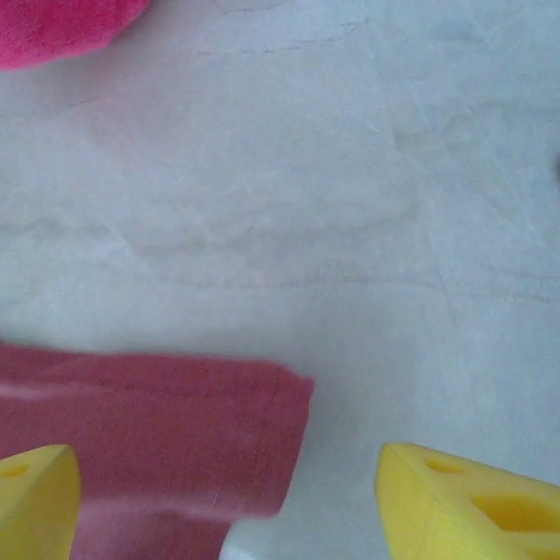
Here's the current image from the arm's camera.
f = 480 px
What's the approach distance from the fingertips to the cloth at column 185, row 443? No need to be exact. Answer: Approximately 4 cm.
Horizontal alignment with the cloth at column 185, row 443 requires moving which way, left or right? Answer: Left.
